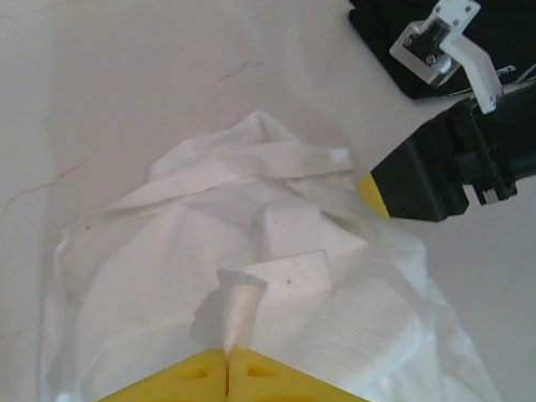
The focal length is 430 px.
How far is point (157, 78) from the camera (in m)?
0.446
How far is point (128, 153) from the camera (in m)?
0.392
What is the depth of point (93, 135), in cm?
39.6
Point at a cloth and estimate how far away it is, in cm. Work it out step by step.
Position in the image: (249, 190)
Opposite edges: (55, 263), (446, 302)
Apparent size = √((446 − 55)² + (302 − 263)²) = 393 px
True size ≈ 33.3 cm
Distance from the camera = focal length × true size ÷ apparent size = 430 × 33.3 ÷ 393 = 36.4 cm
